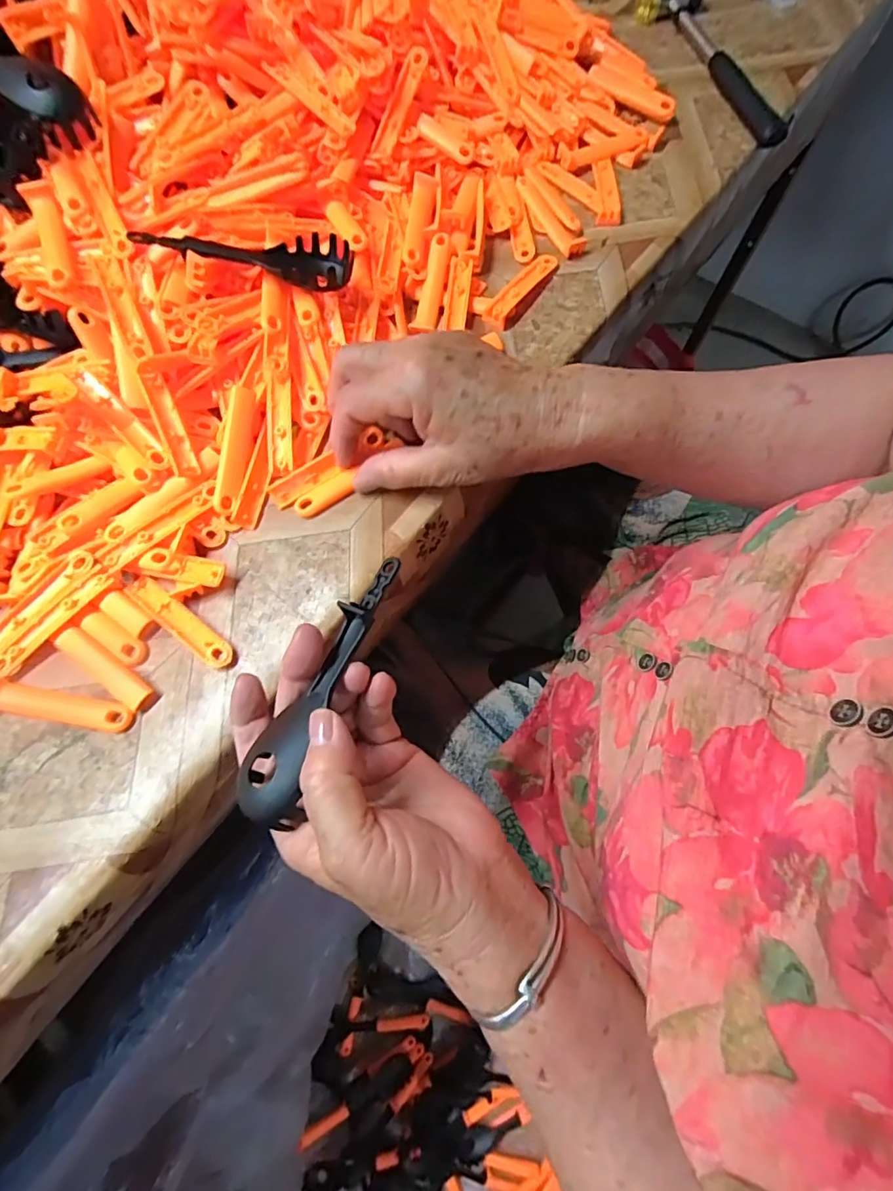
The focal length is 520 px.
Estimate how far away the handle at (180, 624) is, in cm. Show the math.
Edge pixels: (134, 582), (232, 666)
Actual span ≈ 7.0 cm
Span in the image = √((232 - 134)² + (666 - 582)²) = 129 px
Depth = focal length · actual span / span in the image = 520 · 7.0 / 129 = 28.2 cm
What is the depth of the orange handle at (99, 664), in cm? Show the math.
Edge pixels: (62, 633), (149, 706)
Actual span ≈ 6.0 cm
Span in the image = √((149 - 62)² + (706 - 633)²) = 114 px
Depth = focal length · actual span / span in the image = 520 · 6.0 / 114 = 27.4 cm
